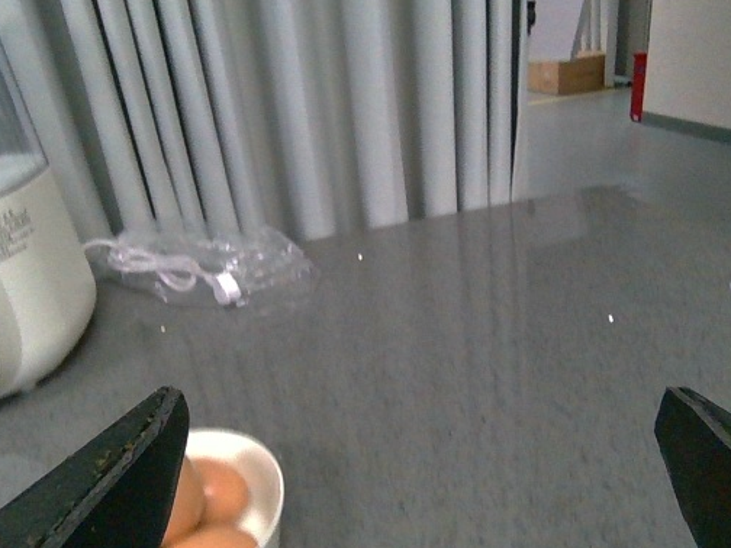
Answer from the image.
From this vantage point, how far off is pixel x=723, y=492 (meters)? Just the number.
0.084

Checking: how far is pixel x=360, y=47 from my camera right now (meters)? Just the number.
0.678

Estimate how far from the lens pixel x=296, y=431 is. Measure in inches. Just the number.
16.0

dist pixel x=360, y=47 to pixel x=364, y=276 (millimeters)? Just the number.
273

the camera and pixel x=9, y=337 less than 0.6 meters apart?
Yep.

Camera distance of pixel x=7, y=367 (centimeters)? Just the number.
44.3

